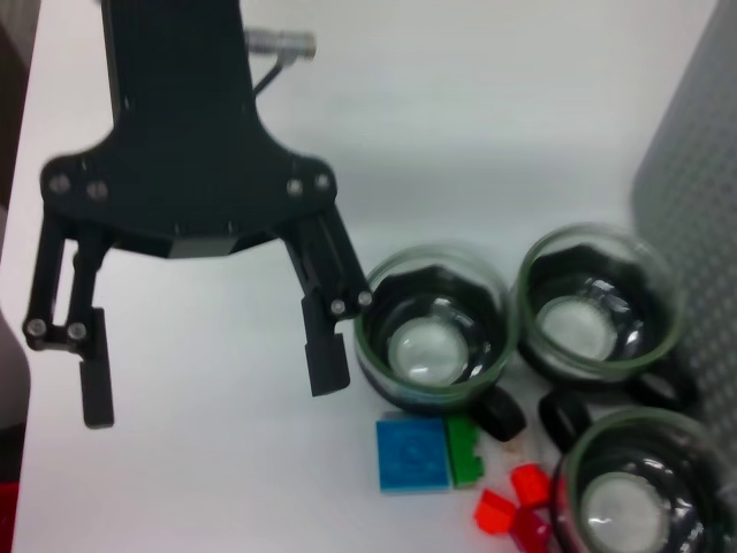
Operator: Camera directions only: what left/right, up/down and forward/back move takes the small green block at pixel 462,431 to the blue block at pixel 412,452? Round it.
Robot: Left by 2 cm; down by 1 cm; back by 0 cm.
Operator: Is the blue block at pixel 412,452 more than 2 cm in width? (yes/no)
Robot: Yes.
